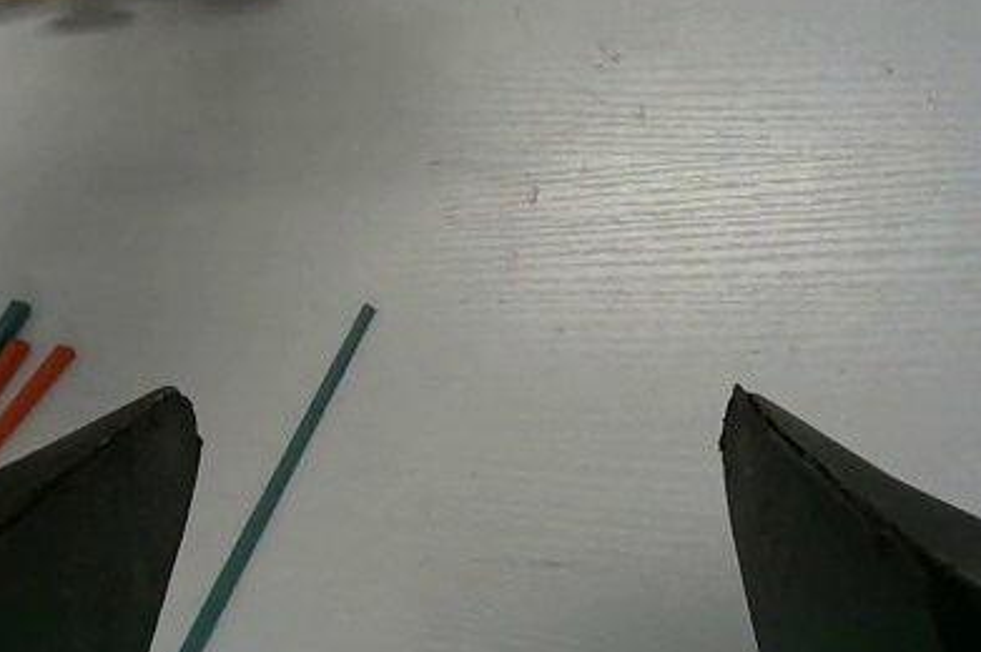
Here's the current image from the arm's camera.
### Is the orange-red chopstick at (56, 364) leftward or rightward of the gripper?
Left.

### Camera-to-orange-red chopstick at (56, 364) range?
40.0 centimetres.

